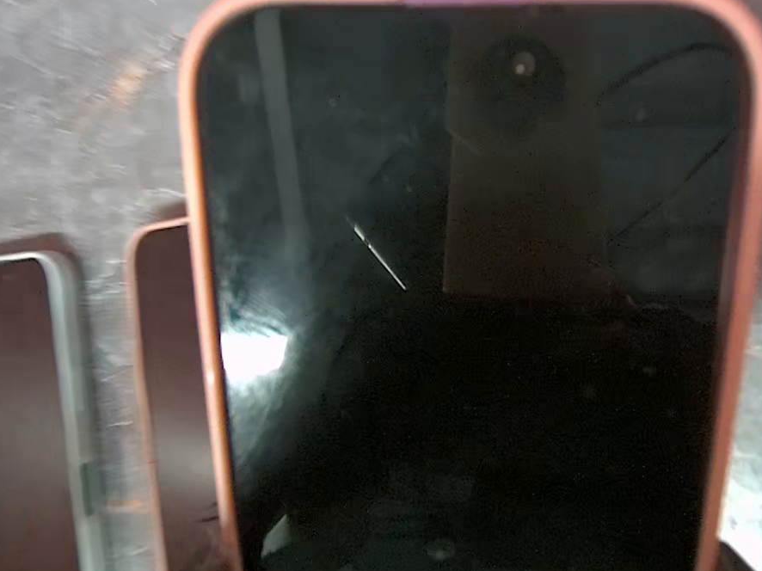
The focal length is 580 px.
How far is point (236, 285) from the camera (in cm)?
8.8
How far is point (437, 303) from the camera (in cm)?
8.6
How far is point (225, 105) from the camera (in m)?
0.08
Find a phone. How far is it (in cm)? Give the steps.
Pixel: (443, 268)
Edge pixels: (206, 380), (740, 372)
Size in the image = √((740 − 206)² + (380 − 372)²) = 534 px
True size ≈ 7.9 cm
Distance = focal length × true size / size in the image = 580 × 7.9 / 534 = 8.6 cm
